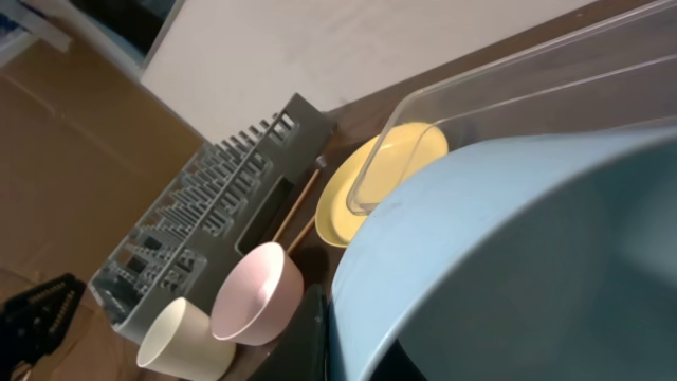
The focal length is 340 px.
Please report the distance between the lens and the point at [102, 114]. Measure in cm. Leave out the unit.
99
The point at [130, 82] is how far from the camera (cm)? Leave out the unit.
105
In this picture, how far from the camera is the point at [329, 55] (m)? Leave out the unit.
0.63
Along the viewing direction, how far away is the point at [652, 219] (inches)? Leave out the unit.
4
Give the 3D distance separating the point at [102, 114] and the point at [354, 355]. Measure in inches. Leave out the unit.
47
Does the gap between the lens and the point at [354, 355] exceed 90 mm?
no
